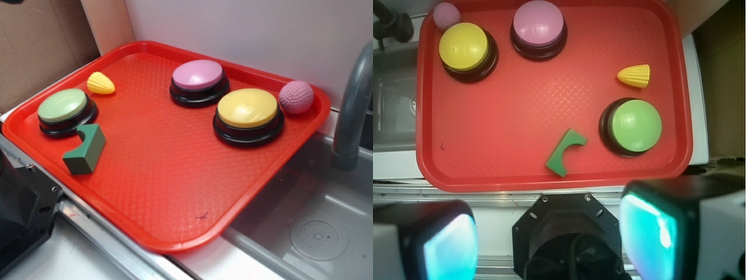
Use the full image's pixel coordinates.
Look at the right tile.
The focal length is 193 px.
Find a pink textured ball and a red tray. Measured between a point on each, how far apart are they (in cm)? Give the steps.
Pink textured ball: at (446, 14), depth ≈ 27.9 cm
Red tray: at (507, 116), depth ≈ 30.0 cm
Difference across the image ≈ 18.5 cm
Depth difference = 30.0 - 27.9 = 2.1 cm
Straight-line distance = √(difference across the image² + depth difference²) = √(18.5² + 2.1²) = 18.6 cm
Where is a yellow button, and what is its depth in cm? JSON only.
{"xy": [463, 47], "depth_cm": 26.7}
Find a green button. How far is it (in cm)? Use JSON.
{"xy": [636, 125], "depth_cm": 26.4}
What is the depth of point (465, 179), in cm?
29.1
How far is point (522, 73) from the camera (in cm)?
30.4
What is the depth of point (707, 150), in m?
0.31
